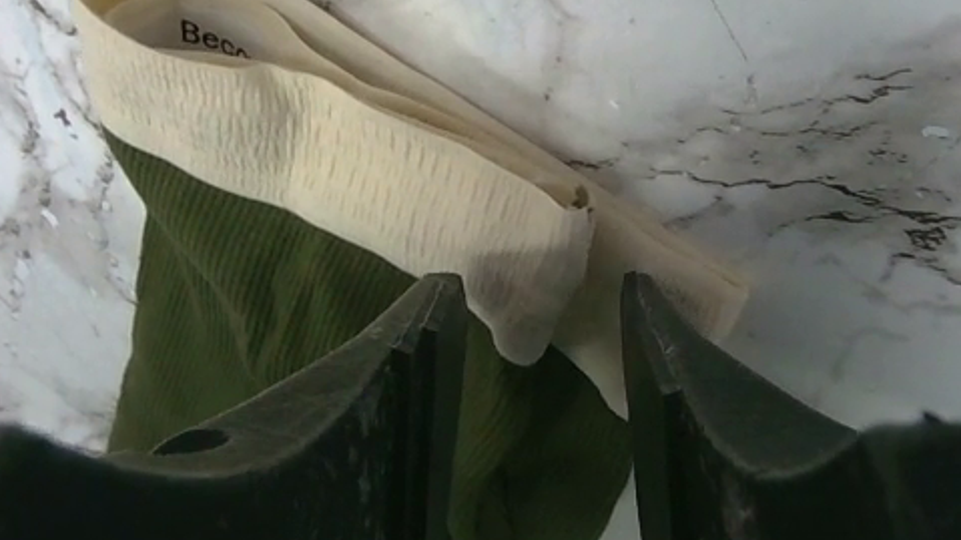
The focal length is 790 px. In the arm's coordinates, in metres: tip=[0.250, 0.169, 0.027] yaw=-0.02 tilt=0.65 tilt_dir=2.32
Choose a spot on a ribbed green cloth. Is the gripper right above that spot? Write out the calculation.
Ribbed green cloth: at (249, 294)
Going straight down, the gripper lands at: (543, 292)
Error right in the picture ≈ -0.075 m
Error up in the picture ≈ -0.015 m
Picture right, in the arm's axes = (cos(yaw), sin(yaw)) = (cos(-0.02), sin(-0.02)) = (1.000, -0.020)
Picture up, in the arm's axes = (-sin(yaw), cos(yaw)) = (0.020, 1.000)
Move = error right * picture right + error up * picture up = -0.075 * (1.000, -0.020) + (-0.015) * (0.020, 1.000) = (-0.075, -0.013) m
Target = tip + move = (0.250, 0.169) + (-0.075, -0.013) = (0.175, 0.156) m
Length of the move = sqrt((-0.075)^2 + (-0.013)^2) = 0.076 m
Lined up (within 0.02 m)? 0.076 >= 0.02, so no
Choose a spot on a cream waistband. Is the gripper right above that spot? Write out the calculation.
Cream waistband: at (217, 73)
Going straight down, the gripper lands at: (543, 292)
Error right in the picture ≈ -0.064 m
Error up in the picture ≈ 0.040 m
Picture right, in the arm's axes = (cos(yaw), sin(yaw)) = (cos(-0.02), sin(-0.02)) = (1.000, -0.020)
Picture up, in the arm's axes = (-sin(yaw), cos(yaw)) = (0.020, 1.000)
Move = error right * picture right + error up * picture up = -0.064 * (1.000, -0.020) + 0.040 * (0.020, 1.000) = (-0.063, 0.041) m
Target = tip + move = (0.250, 0.169) + (-0.063, 0.041) = (0.187, 0.210) m
Length of the move = sqrt((-0.063)^2 + 0.041^2) = 0.075 m
Lined up (within 0.02 m)? 0.075 >= 0.02, so no
